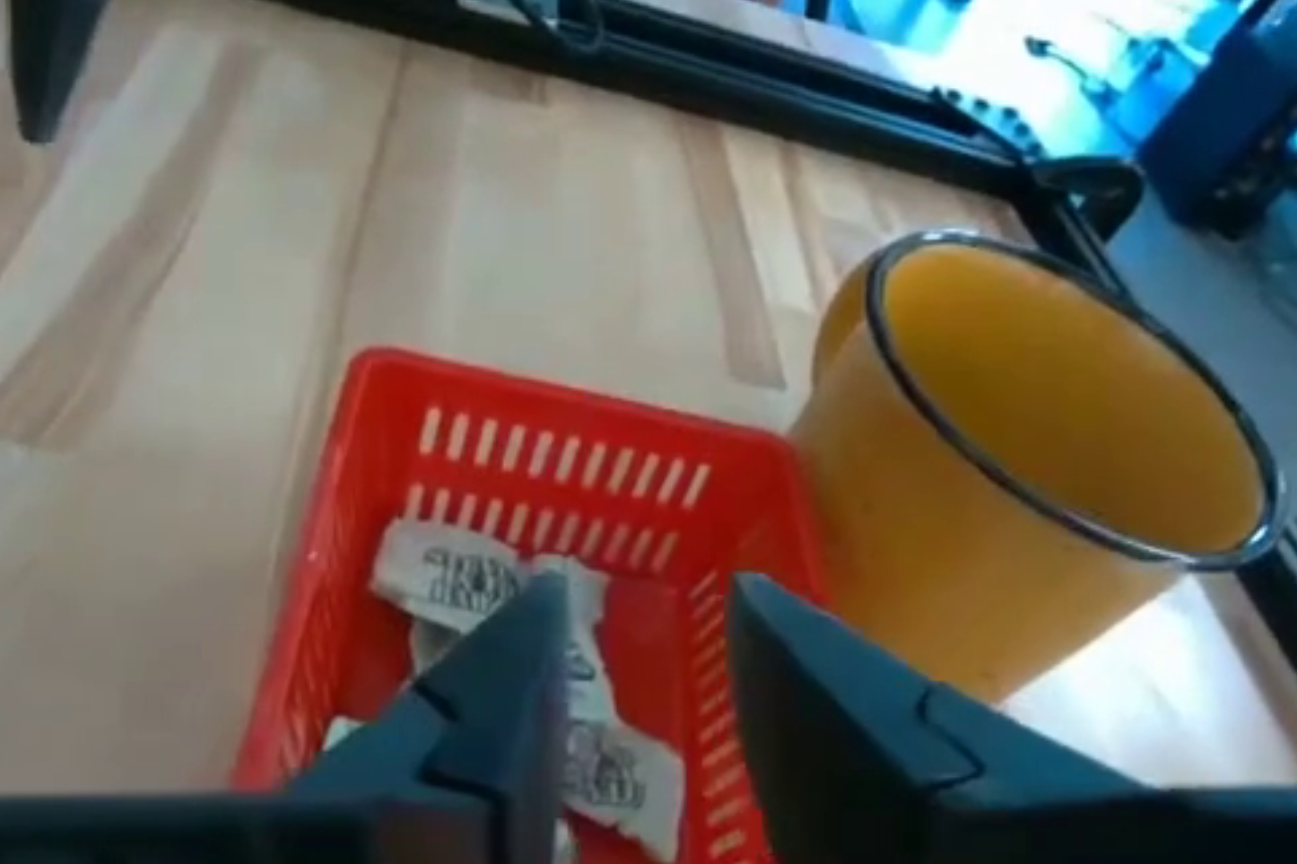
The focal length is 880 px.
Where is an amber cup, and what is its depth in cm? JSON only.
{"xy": [961, 480], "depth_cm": 18.6}
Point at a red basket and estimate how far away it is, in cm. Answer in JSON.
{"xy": [657, 491], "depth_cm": 23.1}
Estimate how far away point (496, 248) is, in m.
0.34
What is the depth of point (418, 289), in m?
0.31
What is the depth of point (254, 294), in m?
0.28
